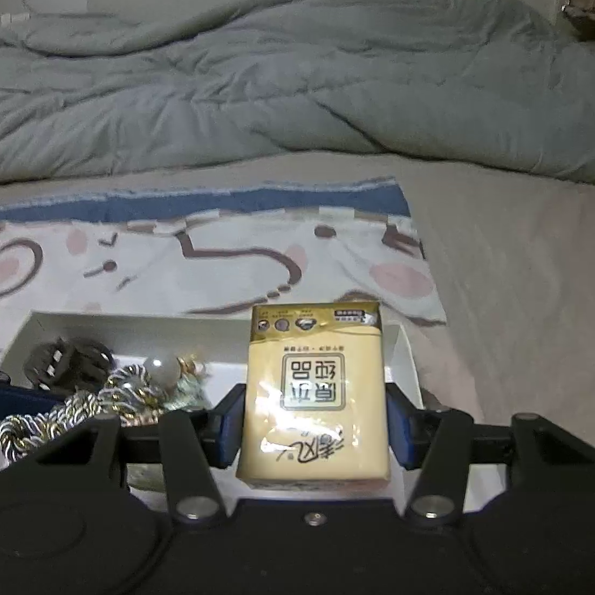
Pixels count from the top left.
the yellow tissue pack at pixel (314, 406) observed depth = 0.119 metres.
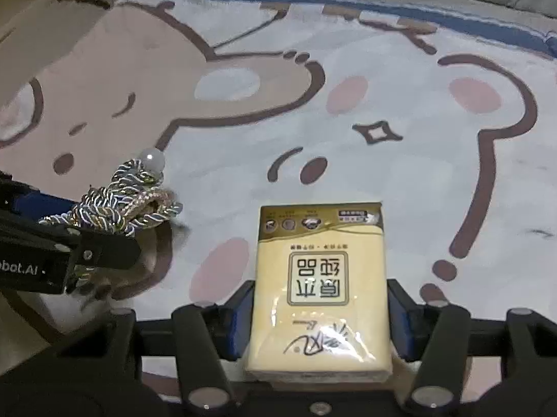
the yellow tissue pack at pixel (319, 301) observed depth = 0.117 metres.
